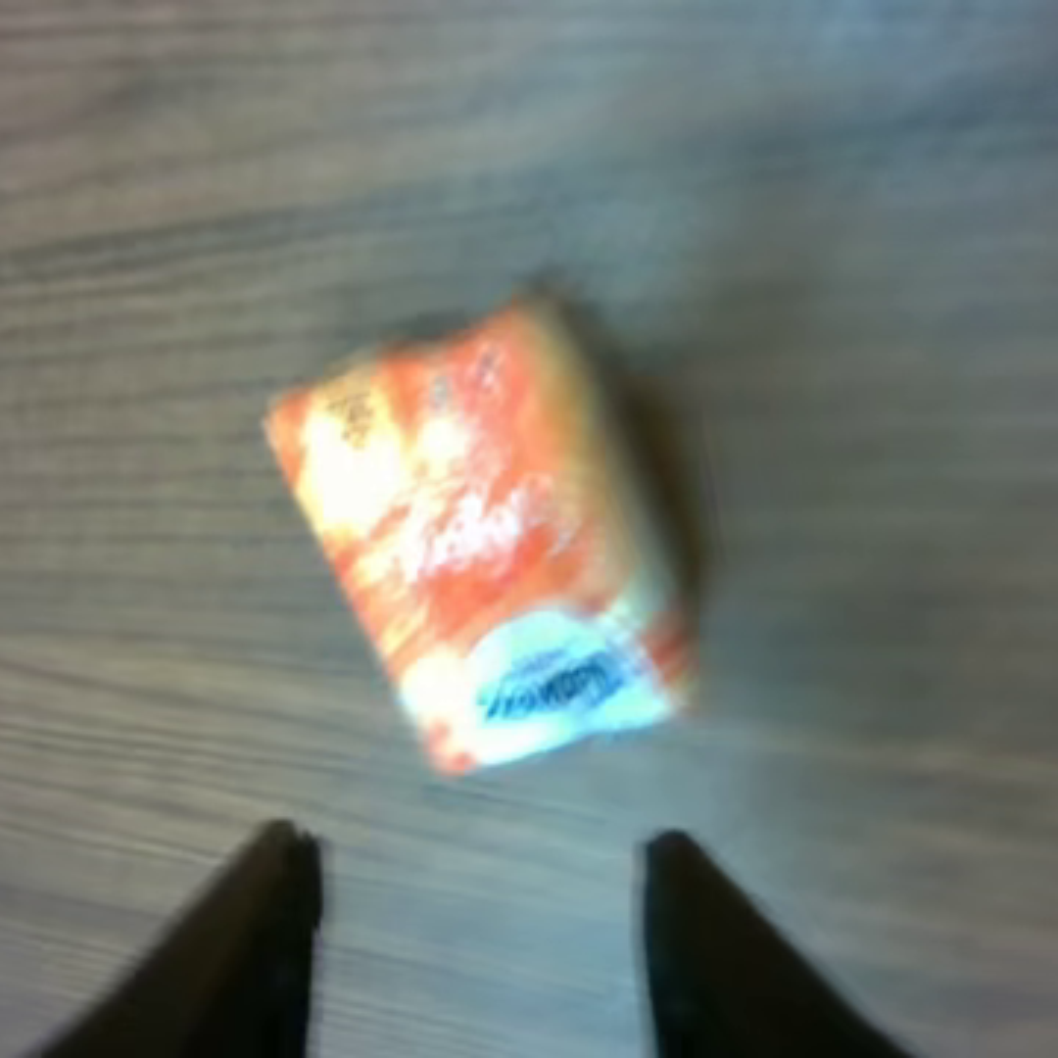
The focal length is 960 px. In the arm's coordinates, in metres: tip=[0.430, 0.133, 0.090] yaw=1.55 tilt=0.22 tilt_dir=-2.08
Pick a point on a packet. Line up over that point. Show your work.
Packet: pixel (456, 468)
Going straight down, the gripper lands at: (581, 609)
Offset right in the image ≈ -0.021 m
Offset up in the image ≈ 0.023 m
Image right, in the arm's axes = (cos(yaw), sin(yaw)) = (cos(1.55), sin(1.55)) = (0.021, 1.000)
Image up, in the arm's axes = (-sin(yaw), cos(yaw)) = (-1.000, 0.021)
Move = offset right · image right + offset up · image up = -0.021 · (0.021, 1.000) + 0.023 · (-1.000, 0.021) = (-0.023, -0.021) m
New position = tip + move = (0.430, 0.133) + (-0.023, -0.021) = (0.407, 0.112) m
Distance to move = √((-0.023)² + (-0.021)²) = 0.031 m
Already lined up (within 0.02 m)? 0.031 ≥ 0.02, so no
